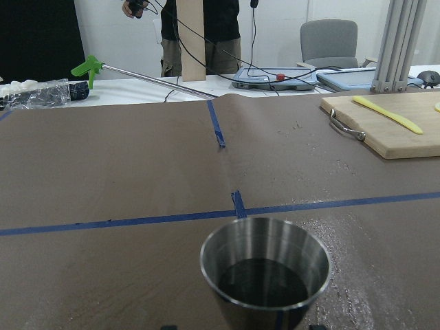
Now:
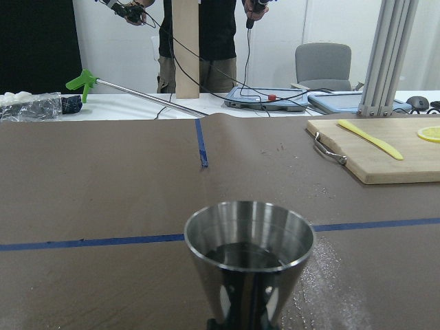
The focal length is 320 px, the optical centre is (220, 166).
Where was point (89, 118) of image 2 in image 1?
[99, 103]
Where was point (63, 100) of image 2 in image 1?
[70, 86]
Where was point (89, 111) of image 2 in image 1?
[97, 97]
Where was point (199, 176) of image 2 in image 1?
[218, 156]
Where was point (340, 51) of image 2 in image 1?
[346, 28]
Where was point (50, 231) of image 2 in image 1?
[77, 213]
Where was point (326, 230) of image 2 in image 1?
[352, 205]
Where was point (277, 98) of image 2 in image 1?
[285, 77]
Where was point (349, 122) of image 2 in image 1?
[364, 98]
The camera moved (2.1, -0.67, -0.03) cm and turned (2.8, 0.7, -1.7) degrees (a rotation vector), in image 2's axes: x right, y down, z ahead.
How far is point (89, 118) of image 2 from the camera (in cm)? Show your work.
Match in image 1: (99, 103)
Lens distortion: small
Corrected for the turn = (99, 103) rotated by (-2.8, -0.7, 1.7) degrees = (97, 115)
Parallax in x = 97 - 89 = 8 px, too small to triangulate
Depth: about 102.2 cm
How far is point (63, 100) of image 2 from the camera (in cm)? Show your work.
Match in image 1: (70, 86)
Lens distortion: small
Corrected for the turn = (70, 86) rotated by (-2.8, -0.7, 1.7) degrees = (69, 98)
Parallax in x = 69 - 63 = 6 px, too small to triangulate
Depth: about 104.0 cm
